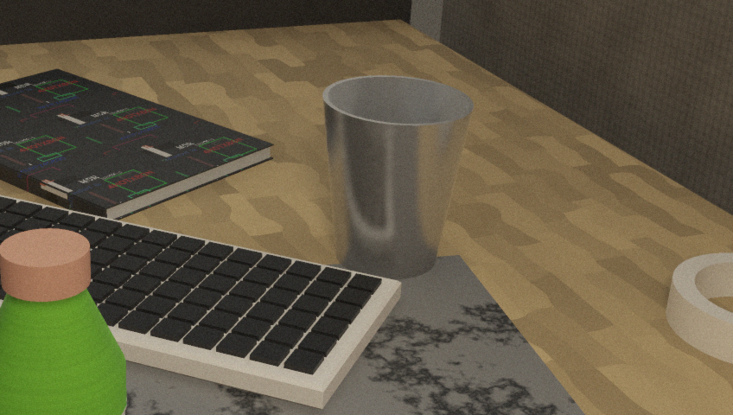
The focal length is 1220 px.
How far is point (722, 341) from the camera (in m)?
0.685
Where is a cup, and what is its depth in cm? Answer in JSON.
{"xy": [392, 169], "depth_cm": 71.2}
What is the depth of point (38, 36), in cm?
114.6
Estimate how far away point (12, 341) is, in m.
0.414
